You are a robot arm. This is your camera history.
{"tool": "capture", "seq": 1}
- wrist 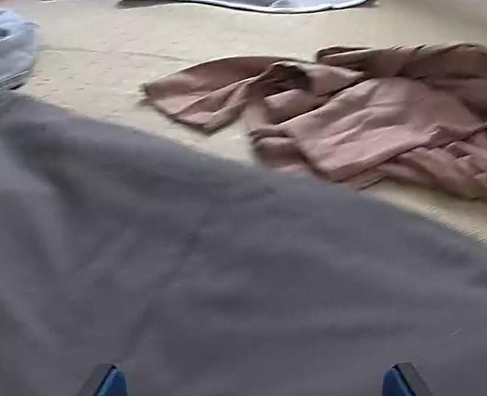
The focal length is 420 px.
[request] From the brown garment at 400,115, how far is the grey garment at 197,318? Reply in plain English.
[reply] ~27.6cm
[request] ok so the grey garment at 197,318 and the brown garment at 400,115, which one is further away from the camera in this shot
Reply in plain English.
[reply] The brown garment lies farther out.
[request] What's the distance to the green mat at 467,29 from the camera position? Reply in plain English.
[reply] About 89.2cm.
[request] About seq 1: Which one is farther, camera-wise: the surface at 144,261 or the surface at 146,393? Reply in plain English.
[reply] The surface at 144,261 sits farther back.
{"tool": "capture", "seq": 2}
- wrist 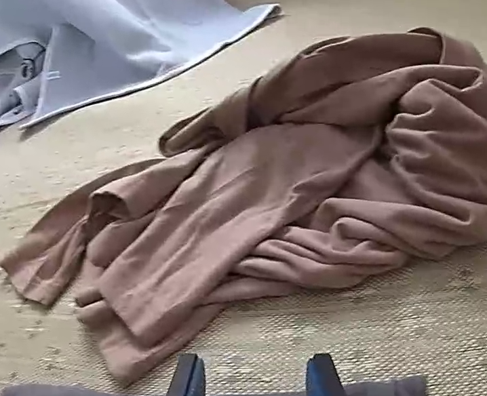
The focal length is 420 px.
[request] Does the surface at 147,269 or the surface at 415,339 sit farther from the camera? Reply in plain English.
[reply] The surface at 147,269, it's more distant.
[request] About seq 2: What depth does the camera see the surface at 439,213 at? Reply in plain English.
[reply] The camera is 20.7cm from the surface at 439,213.
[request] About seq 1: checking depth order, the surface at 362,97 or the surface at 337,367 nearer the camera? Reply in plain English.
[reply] The surface at 337,367 is closer to the camera.
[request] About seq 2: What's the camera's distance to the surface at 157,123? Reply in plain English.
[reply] 50.7cm or so.
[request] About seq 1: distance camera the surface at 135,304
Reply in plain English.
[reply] Around 19.5cm.
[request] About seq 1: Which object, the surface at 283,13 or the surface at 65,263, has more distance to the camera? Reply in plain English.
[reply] The surface at 283,13 is the farther one.
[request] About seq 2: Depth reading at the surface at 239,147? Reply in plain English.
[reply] Roughly 32.0cm.
